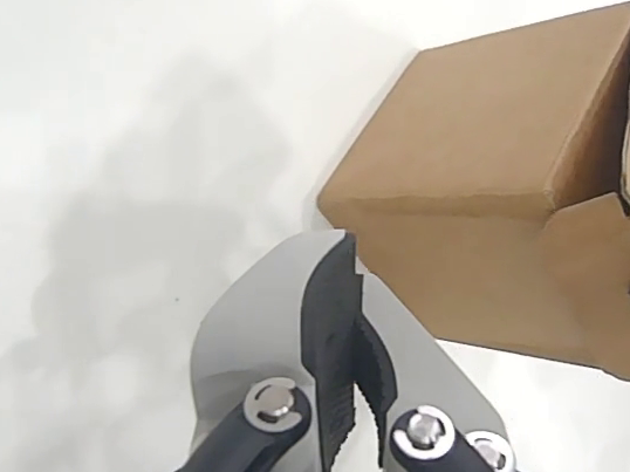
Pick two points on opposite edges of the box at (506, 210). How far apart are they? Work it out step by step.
True size ≈ 10.6 cm
Opposite edges: (470, 40), (538, 355)
Size in pixels = √((538 − 470)² + (355 − 40)²) = 322 px
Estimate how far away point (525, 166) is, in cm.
13.7
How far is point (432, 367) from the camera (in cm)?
10.0
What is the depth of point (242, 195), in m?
0.161
